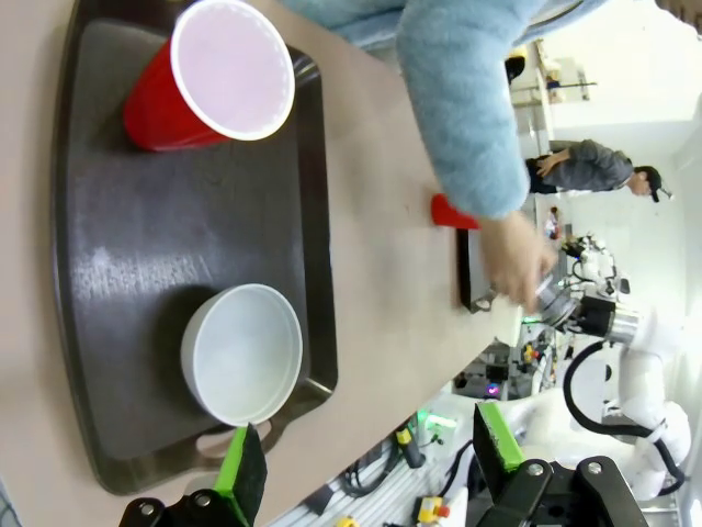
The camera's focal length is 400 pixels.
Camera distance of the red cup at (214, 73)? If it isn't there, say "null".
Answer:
26 cm
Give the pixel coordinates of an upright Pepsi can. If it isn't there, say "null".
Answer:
null
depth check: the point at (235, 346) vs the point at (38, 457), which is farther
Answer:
the point at (235, 346)
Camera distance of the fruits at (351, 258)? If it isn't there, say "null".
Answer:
null
